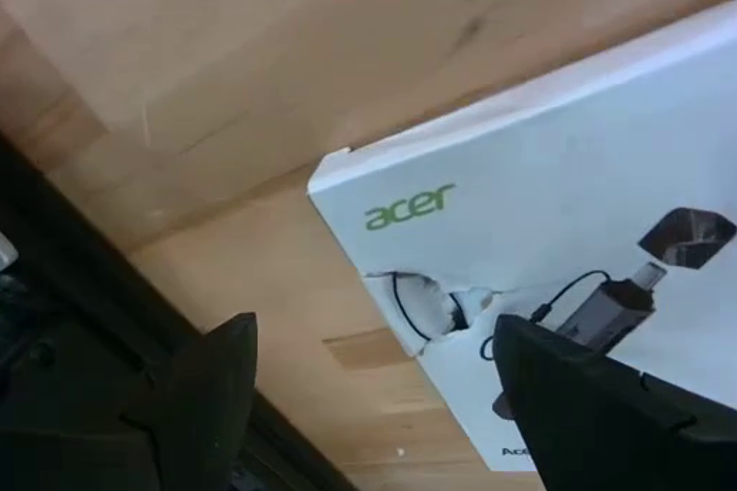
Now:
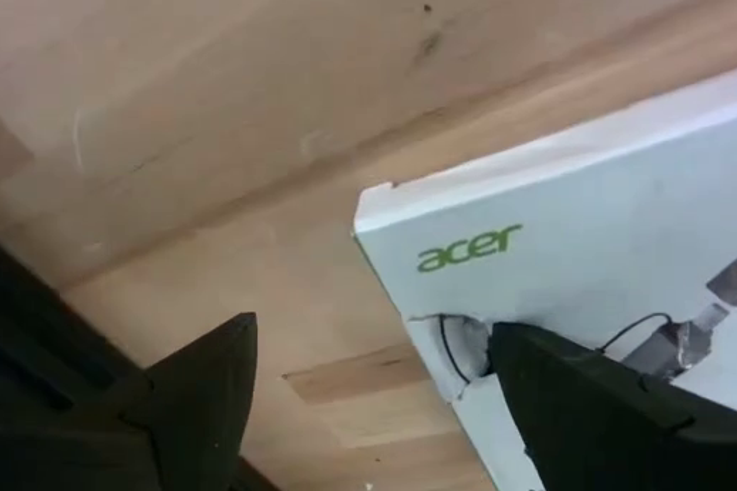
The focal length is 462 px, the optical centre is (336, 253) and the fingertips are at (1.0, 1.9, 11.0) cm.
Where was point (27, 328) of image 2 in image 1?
[100, 283]
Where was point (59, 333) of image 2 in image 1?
[125, 290]
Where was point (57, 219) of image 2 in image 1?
[126, 188]
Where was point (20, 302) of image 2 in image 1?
[94, 260]
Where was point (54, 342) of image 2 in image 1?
[122, 297]
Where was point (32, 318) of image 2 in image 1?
[103, 275]
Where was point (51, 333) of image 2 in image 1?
[119, 290]
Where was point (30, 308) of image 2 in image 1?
[102, 266]
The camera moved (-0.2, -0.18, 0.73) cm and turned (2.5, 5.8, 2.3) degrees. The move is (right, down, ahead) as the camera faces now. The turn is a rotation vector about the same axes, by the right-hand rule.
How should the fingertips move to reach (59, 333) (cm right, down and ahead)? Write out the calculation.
In image 1: (125, 290)
Lens distortion: small
With the camera's turn undone = (125, 290) rotated by (-2.5, -5.8, -2.3) degrees = (66, 323)
Shift in y = 323 - 333 = -10 px
Pixels from centre = 323 - 253 = 70 px
Depth = (focal length * move down - pixels from centre * move ahead) / shift = (462 * (-0.18) - 70 * 0.73) / (-10) = (-83.16 - 51.1) / (-10) = -134.26 / (-10) = 13.4 cm
Right of the camera = (x - centre x) * depth / focal length = (59 - 336) * 13.4 / 462 = -8.0 cm
Down from the camera = (y - centre y) * depth / focal length = (333 - 253) * 13.4 / 462 = 2.3 cm
Offset = (right, down, depth) - fingertips = (-8.0, 2.3, 13.4) - (1.0, 1.9, 11.0) = (-9.0, 0.4, 2.4) cm
Between the fingers? no
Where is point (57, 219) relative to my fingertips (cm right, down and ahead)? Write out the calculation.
In image 1: (126, 188)
Lens distortion: small
With the camera's turn undone = (126, 188) rotated by (-2.5, -5.8, -2.3) degrees = (66, 215)
Shift in x = 66 - 57 = 9 px, too small to triangulate
Depth by eye: about 11.5 cm
Right of the camera = (x - centre x) * depth / focal length = (57 - 336) * 11.5 / 462 = -6.9 cm
Down from the camera = (y - centre y) * depth / focal length = (219 - 253) * 11.5 / 462 = -0.8 cm
Offset = (right, down, depth) - fingertips = (-6.9, -0.8, 11.5) - (1.0, 1.9, 11.0) = (-7.9, -2.7, 0.5) cm
Between the fingers? no
